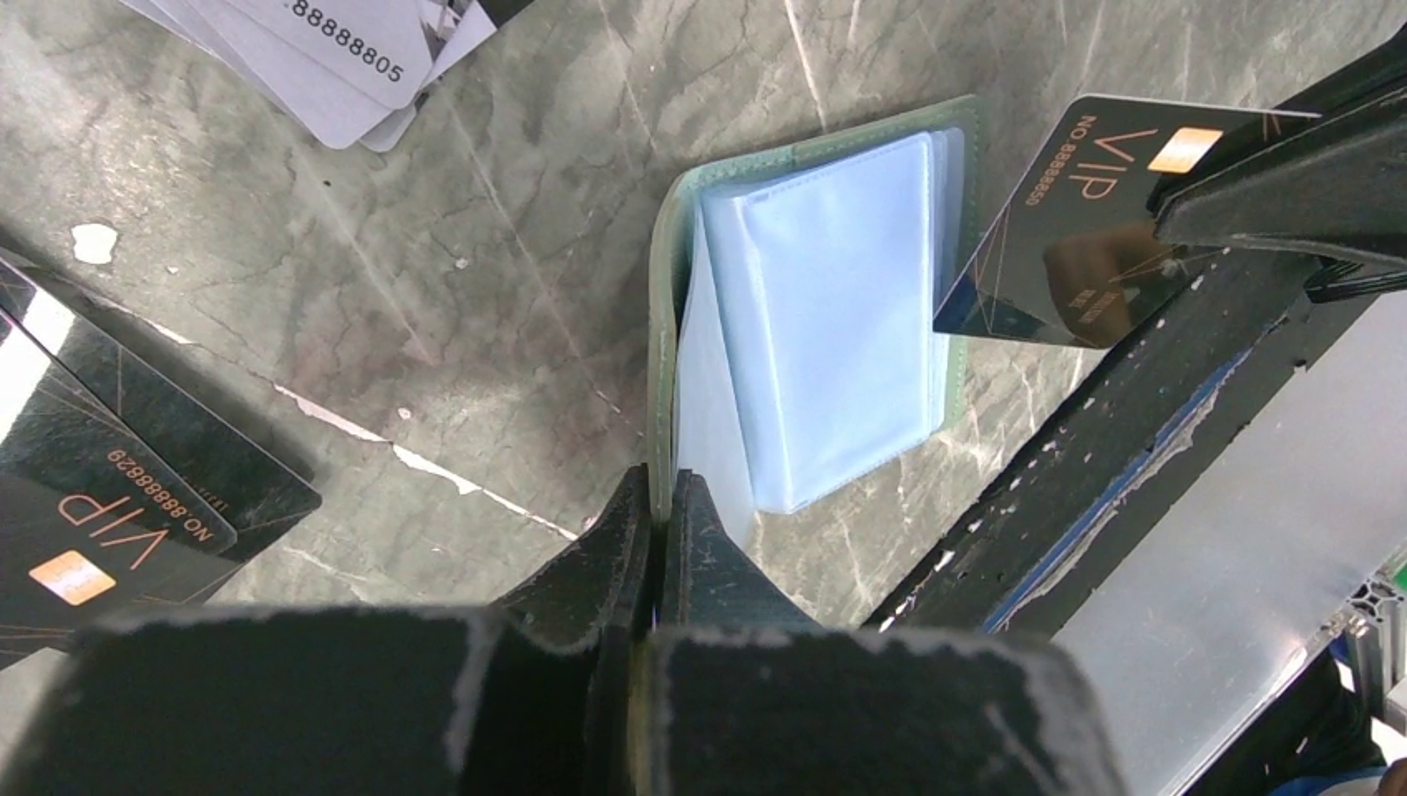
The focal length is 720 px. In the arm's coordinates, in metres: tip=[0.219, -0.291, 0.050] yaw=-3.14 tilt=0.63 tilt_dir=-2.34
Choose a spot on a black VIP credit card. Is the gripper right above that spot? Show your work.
Black VIP credit card: pixel (1072, 272)
Spot straight below the gripper: (607, 408)
Offset right in the image ~ 0.104 m
Offset up in the image ~ 0.035 m
Image right, in the arm's axes = (cos(yaw), sin(yaw)) = (cos(-3.14), sin(-3.14)) = (-1.000, -0.002)
Image up, in the arm's axes = (-sin(yaw), cos(yaw)) = (0.002, -1.000)
Move = offset right * image right + offset up * image up = 0.104 * (-1.000, -0.002) + 0.035 * (0.002, -1.000) = (-0.104, -0.035) m
New position = tip + move = (0.219, -0.291) + (-0.104, -0.035) = (0.115, -0.326) m
Distance to move = sqrt((-0.104)**2 + (-0.035)**2) = 0.110 m
Lined up (within 0.02 m)? 0.110 >= 0.02, so no
